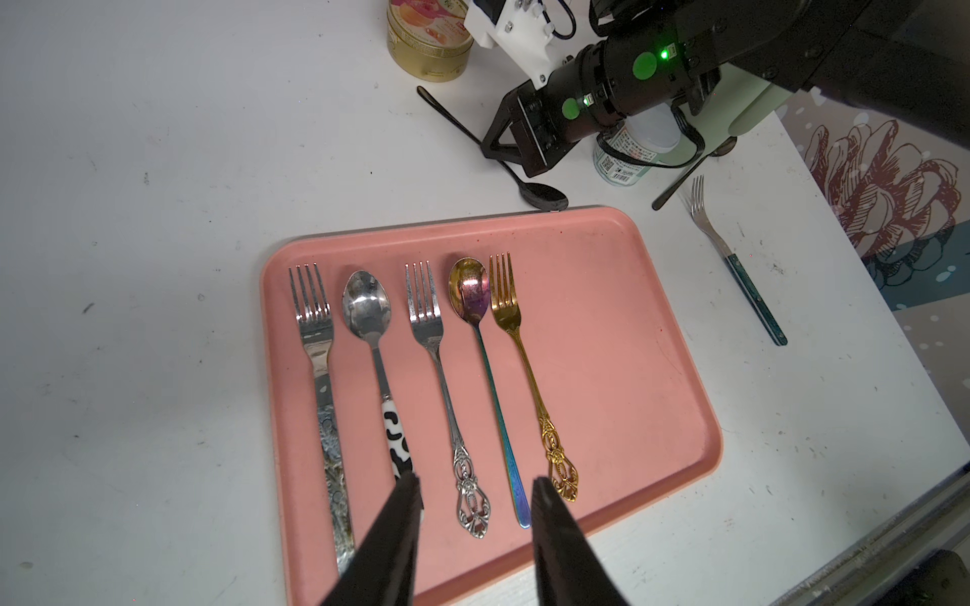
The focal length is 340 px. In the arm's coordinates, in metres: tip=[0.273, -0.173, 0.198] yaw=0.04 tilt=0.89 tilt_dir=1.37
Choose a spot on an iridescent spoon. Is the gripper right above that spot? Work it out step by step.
Iridescent spoon: at (470, 286)
Spot straight below the gripper: (412, 459)
Offset right in the image ≈ 0.039 m
Offset up in the image ≈ 0.130 m
Image right, in the arm's axes = (cos(yaw), sin(yaw)) = (cos(0.04), sin(0.04)) = (0.999, 0.040)
Image up, in the arm's axes = (-sin(yaw), cos(yaw)) = (-0.040, 0.999)
Move = offset right × image right + offset up × image up = 0.039 × (0.999, 0.040) + 0.130 × (-0.040, 0.999) = (0.034, 0.131) m
Target = tip + move = (0.273, -0.173) + (0.034, 0.131) = (0.307, -0.042) m
Distance to move = √(0.034² + 0.131²) = 0.135 m
Lined up (within 0.02 m)? 0.135 ≥ 0.02, so no
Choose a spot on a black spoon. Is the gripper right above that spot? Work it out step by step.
Black spoon: at (543, 195)
Spot straight below the gripper: (412, 459)
Offset right in the image ≈ 0.123 m
Offset up in the image ≈ 0.244 m
Image right, in the arm's axes = (cos(yaw), sin(yaw)) = (cos(0.04), sin(0.04)) = (0.999, 0.040)
Image up, in the arm's axes = (-sin(yaw), cos(yaw)) = (-0.040, 0.999)
Move = offset right × image right + offset up × image up = 0.123 × (0.999, 0.040) + 0.244 × (-0.040, 0.999) = (0.113, 0.249) m
Target = tip + move = (0.273, -0.173) + (0.113, 0.249) = (0.386, 0.076) m
Distance to move = √(0.113² + 0.249²) = 0.273 m
Lined up (within 0.02 m)? 0.273 ≥ 0.02, so no
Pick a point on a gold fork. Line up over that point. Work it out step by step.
Gold fork: at (512, 326)
Spot straight below the gripper: (412, 459)
Offset right in the image ≈ 0.084 m
Offset up in the image ≈ 0.105 m
Image right, in the arm's axes = (cos(yaw), sin(yaw)) = (cos(0.04), sin(0.04)) = (0.999, 0.040)
Image up, in the arm's axes = (-sin(yaw), cos(yaw)) = (-0.040, 0.999)
Move = offset right × image right + offset up × image up = 0.084 × (0.999, 0.040) + 0.105 × (-0.040, 0.999) = (0.080, 0.108) m
Target = tip + move = (0.273, -0.173) + (0.080, 0.108) = (0.353, -0.065) m
Distance to move = √(0.080² + 0.108²) = 0.134 m
Lined up already (within 0.02 m)? 0.134 ≥ 0.02, so no
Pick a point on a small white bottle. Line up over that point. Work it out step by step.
Small white bottle: at (632, 148)
Spot straight below the gripper: (412, 459)
Offset right in the image ≈ 0.214 m
Offset up in the image ≈ 0.291 m
Image right, in the arm's axes = (cos(yaw), sin(yaw)) = (cos(0.04), sin(0.04)) = (0.999, 0.040)
Image up, in the arm's axes = (-sin(yaw), cos(yaw)) = (-0.040, 0.999)
Move = offset right × image right + offset up × image up = 0.214 × (0.999, 0.040) + 0.291 × (-0.040, 0.999) = (0.202, 0.299) m
Target = tip + move = (0.273, -0.173) + (0.202, 0.299) = (0.475, 0.126) m
Distance to move = √(0.202² + 0.299²) = 0.361 m
Lined up already (within 0.02 m)? 0.361 ≥ 0.02, so no
